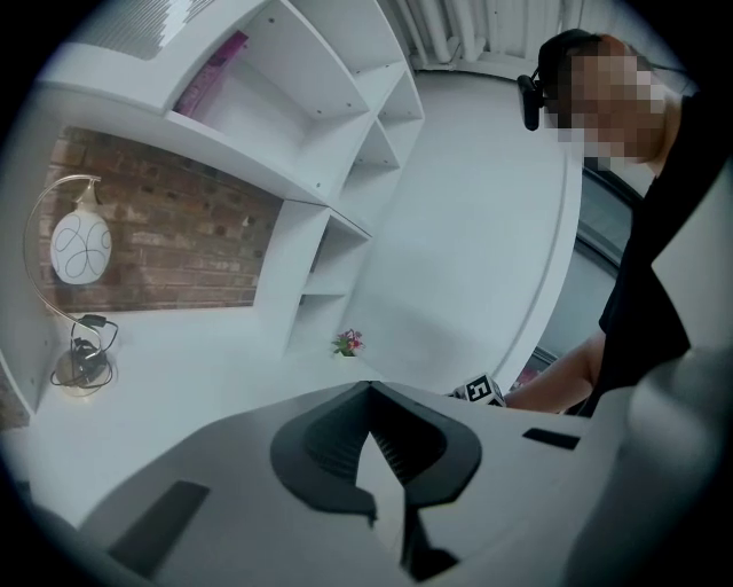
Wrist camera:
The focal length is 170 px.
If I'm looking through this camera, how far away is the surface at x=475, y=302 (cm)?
About 70.3 cm.
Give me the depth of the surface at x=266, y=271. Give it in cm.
Around 56.3 cm.
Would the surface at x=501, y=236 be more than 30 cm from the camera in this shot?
Yes
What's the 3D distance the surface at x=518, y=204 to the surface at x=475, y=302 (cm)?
About 51.9 cm apart.
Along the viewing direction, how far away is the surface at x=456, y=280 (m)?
Around 0.739 m.
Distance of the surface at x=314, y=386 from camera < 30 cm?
No
